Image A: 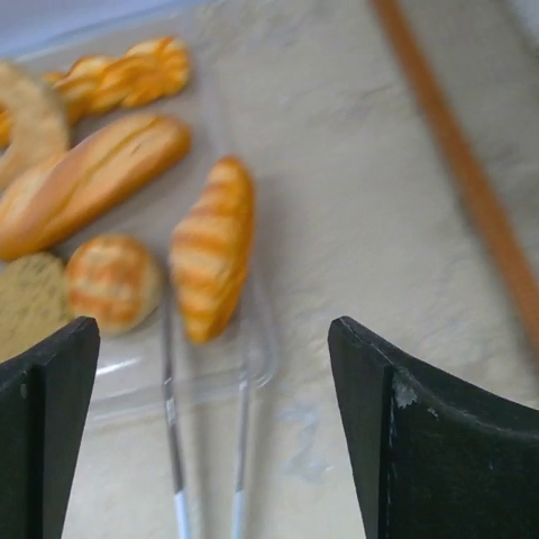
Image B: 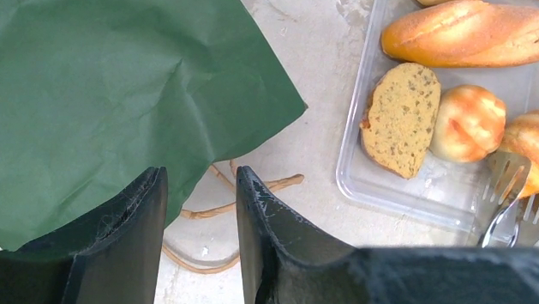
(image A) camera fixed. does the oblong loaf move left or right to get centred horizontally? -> right
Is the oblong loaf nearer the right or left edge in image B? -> right
